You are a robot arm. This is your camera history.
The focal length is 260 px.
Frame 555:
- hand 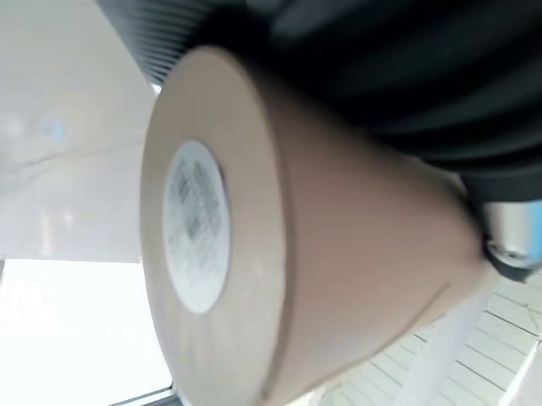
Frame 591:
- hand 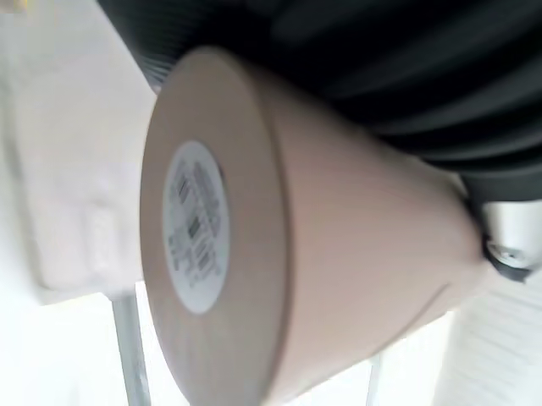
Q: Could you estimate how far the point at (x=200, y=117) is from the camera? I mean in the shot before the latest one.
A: I'd estimate 2.6 in.
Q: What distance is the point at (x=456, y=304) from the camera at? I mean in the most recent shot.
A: 3.9 in.
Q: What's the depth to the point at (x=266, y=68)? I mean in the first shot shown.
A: Approximately 2.4 in.
